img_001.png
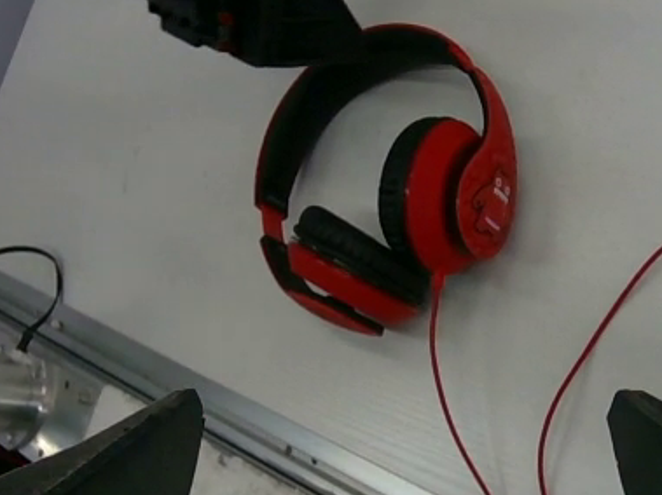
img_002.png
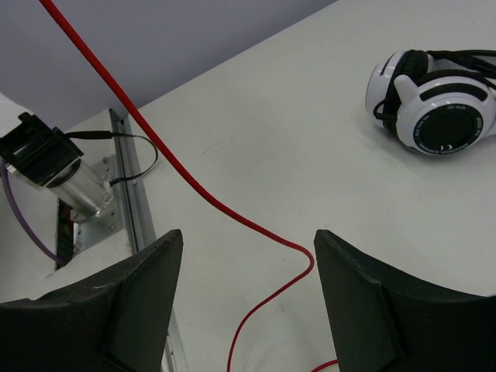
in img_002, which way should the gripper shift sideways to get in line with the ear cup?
right
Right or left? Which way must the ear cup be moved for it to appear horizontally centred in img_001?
left
